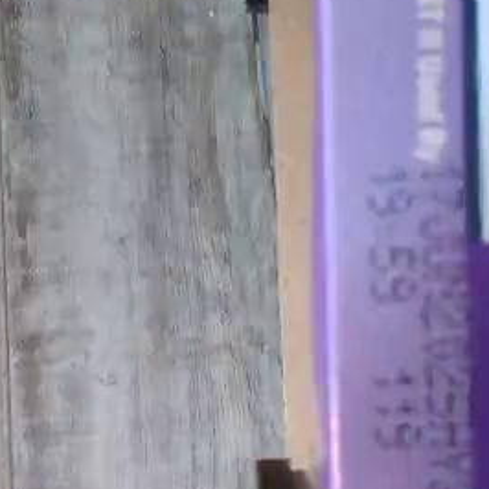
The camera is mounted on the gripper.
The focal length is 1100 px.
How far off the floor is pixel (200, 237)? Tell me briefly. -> Pixel (200, 237) is 0.000m above the floor.
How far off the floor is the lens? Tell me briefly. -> The lens's height over the floor is 0.370m.
